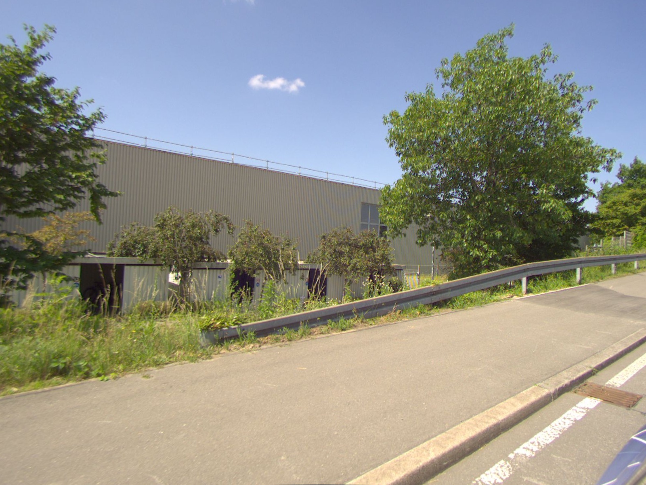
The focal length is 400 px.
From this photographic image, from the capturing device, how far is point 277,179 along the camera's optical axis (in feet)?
106

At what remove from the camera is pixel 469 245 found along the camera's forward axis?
1675 cm

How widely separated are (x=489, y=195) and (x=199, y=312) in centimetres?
1420

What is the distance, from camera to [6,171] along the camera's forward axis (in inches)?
247

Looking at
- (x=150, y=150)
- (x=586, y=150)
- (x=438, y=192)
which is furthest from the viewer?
(x=150, y=150)

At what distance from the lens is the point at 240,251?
1553 cm

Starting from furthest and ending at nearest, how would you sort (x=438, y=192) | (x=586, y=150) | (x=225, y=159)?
(x=225, y=159) > (x=438, y=192) > (x=586, y=150)

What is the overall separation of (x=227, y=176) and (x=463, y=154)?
18814 millimetres

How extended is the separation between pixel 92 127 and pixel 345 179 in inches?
1202

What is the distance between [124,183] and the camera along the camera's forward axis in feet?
83.4

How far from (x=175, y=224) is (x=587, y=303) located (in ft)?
48.7

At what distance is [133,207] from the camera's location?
25.8m

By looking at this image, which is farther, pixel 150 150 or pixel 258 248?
pixel 150 150

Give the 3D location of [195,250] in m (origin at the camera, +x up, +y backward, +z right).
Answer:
(-0.34, -17.83, -5.68)

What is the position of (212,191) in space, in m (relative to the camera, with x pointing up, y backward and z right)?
(3.55, -29.00, -8.01)

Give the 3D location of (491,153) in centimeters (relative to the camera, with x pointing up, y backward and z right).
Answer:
(354, -1659, 700)

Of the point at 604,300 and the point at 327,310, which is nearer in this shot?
the point at 604,300

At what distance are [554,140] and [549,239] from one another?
4.29m

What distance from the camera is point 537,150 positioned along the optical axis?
15122 mm

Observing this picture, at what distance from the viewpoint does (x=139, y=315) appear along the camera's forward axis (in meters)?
16.7

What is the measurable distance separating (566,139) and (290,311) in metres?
14.4

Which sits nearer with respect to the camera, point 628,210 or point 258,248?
point 258,248

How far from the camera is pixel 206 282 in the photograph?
62.4 ft
